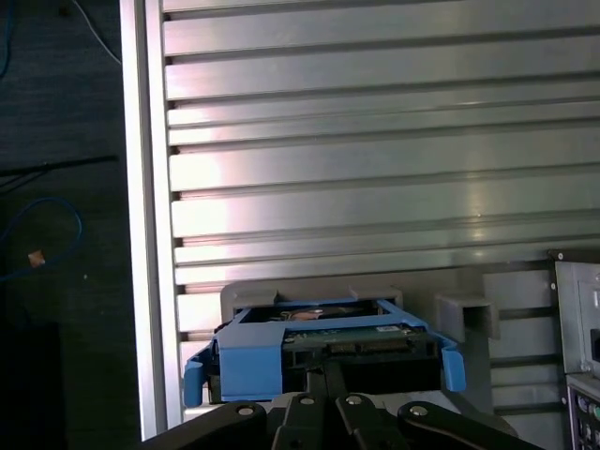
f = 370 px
- the point at x=346, y=421 observed depth: 96 millimeters.
- front-most of the point at x=74, y=147, the point at x=164, y=397: The point at x=164, y=397.
- the point at x=28, y=245 depth from viewpoint: 1136 millimeters.
- the point at x=105, y=230 range from camera: 1134 millimeters.
- direct distance the point at x=74, y=147–the point at x=409, y=106: 1169 millimeters.
- the point at x=409, y=106 distance from lens: 317 millimeters.
- camera range to the point at x=200, y=169: 318 millimeters.
